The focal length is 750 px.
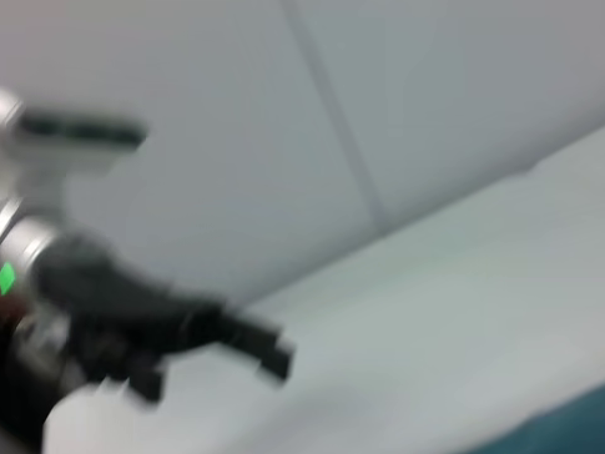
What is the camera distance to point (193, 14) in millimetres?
787

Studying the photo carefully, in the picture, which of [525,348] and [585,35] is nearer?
[525,348]

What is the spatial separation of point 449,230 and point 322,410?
292mm

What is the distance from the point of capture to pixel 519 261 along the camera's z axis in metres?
0.638

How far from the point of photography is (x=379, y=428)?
0.498 m

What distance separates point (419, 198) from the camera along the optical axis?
2.922ft

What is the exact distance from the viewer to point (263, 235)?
33.95 inches

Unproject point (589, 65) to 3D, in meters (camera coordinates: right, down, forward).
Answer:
(0.340, -0.191, 0.901)

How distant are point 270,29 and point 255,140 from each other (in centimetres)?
11.8

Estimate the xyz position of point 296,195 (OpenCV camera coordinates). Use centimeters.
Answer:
(-0.7, -3.6, 85.8)

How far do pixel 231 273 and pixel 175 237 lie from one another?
0.253 ft

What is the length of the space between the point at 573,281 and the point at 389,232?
1.094 ft

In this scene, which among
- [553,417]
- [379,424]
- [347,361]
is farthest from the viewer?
[347,361]

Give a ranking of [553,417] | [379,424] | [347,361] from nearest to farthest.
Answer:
[553,417], [379,424], [347,361]

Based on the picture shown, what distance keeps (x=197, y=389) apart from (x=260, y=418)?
0.110 meters

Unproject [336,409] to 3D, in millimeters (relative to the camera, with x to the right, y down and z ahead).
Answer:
(24, 132, 541)

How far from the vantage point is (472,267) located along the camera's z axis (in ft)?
2.187

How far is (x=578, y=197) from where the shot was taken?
0.711 metres

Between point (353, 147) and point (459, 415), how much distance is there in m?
0.440

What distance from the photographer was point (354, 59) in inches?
32.94

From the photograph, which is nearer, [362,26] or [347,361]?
[347,361]

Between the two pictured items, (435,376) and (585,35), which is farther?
(585,35)

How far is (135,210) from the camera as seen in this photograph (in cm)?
82.5
